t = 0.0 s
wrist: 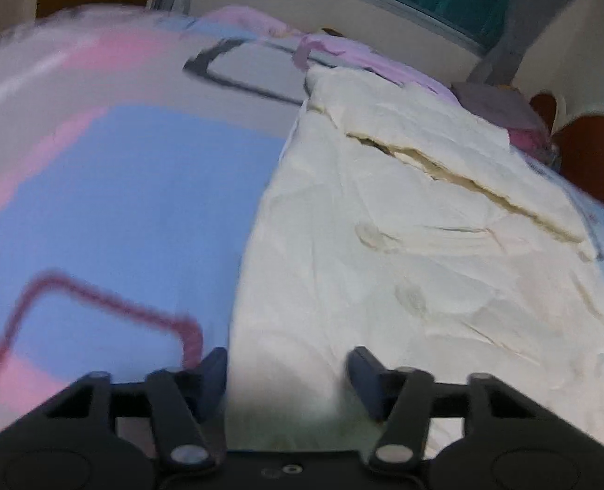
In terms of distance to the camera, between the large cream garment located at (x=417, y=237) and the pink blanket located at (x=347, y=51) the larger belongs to the pink blanket.
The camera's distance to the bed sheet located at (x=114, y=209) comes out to 204 mm.
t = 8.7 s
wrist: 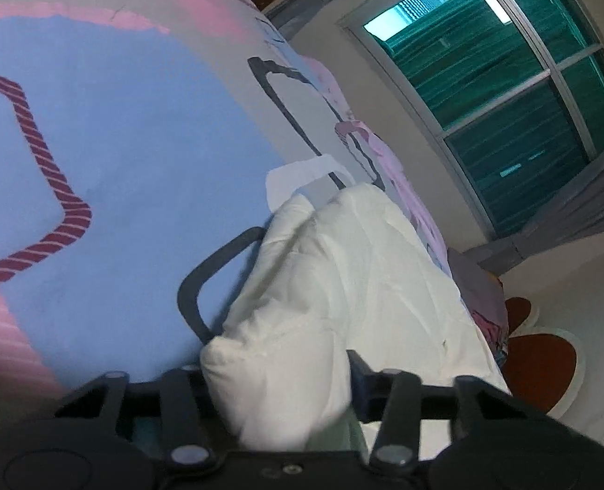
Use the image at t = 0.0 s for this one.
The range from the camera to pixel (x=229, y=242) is 218 mm.
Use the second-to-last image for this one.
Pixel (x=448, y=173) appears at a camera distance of 375 mm.
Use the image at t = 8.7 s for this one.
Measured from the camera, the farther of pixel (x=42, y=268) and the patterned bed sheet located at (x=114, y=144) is the patterned bed sheet located at (x=114, y=144).
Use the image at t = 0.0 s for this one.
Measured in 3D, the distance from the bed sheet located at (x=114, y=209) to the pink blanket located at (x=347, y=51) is 776 mm.
